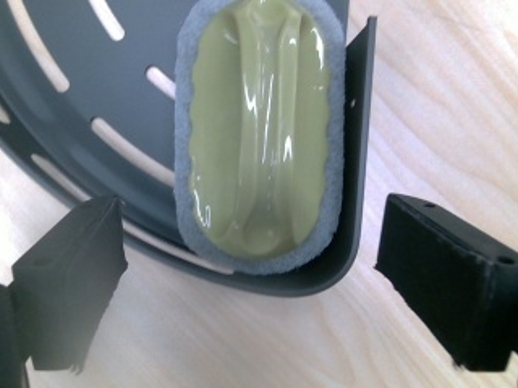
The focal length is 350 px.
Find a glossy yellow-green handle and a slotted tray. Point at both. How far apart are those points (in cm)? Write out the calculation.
Glossy yellow-green handle: pixel (259, 109), depth ≈ 14.2 cm
Slotted tray: pixel (89, 157), depth ≈ 18.9 cm
Difference across the image ≈ 8.7 cm
Depth difference = 18.9 − 14.2 = 4.7 cm
Total distance = √(difference across the image² + depth difference²) = √(8.7² + 4.7²) = 9.9 cm
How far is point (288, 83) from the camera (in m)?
0.141
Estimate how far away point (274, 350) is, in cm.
19.8
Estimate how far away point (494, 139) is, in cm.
18.5
